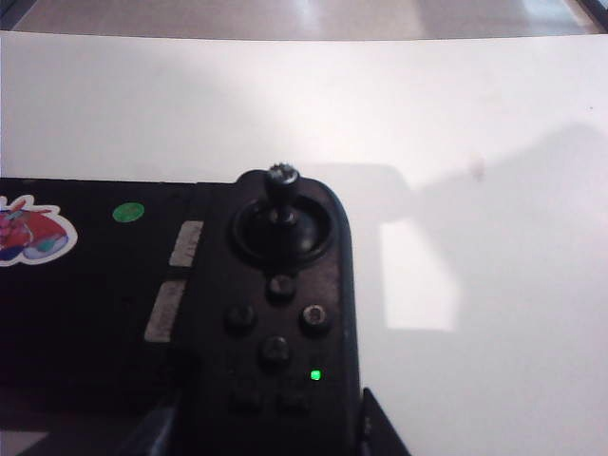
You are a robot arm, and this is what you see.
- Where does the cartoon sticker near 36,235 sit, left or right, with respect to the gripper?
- Left for the cartoon sticker near 36,235.
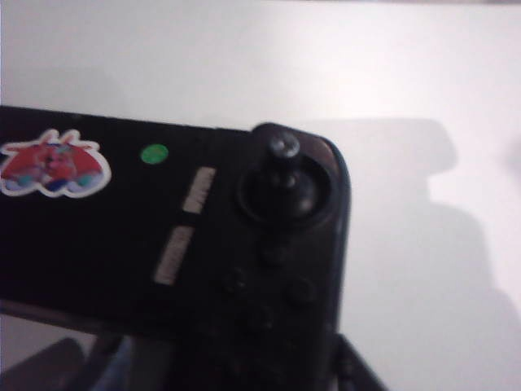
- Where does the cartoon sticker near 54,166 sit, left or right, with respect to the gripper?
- Left for the cartoon sticker near 54,166.
